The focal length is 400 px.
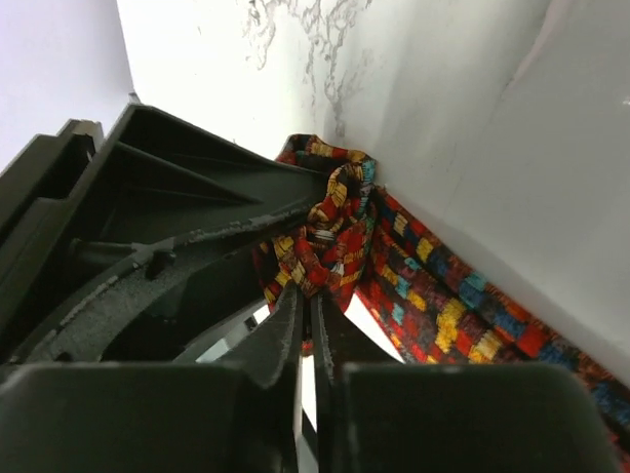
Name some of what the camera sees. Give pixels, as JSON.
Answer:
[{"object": "tie", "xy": [449, 304]}]

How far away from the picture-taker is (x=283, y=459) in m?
0.065

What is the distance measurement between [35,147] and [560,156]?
0.145 meters

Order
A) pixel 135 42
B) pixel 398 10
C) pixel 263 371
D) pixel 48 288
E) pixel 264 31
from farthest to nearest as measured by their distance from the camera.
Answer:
pixel 135 42, pixel 264 31, pixel 398 10, pixel 48 288, pixel 263 371

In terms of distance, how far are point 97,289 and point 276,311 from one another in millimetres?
44

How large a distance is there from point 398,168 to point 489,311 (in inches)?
2.20

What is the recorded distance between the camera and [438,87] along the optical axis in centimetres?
11.5

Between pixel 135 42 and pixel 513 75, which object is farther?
pixel 135 42

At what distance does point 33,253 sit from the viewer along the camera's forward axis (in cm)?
8.9

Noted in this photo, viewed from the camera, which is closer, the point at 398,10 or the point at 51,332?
the point at 51,332

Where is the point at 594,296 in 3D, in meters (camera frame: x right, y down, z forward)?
(0.066, 0.014, 0.093)

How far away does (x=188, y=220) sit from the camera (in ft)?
0.420

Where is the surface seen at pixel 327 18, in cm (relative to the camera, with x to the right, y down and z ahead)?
(0.5, -8.2, 15.0)

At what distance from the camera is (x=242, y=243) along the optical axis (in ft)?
0.425

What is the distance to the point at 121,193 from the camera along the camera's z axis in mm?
128

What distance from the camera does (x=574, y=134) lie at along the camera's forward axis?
0.286 feet

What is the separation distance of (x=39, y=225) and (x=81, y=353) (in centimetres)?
3.2

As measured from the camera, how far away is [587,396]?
0.033m
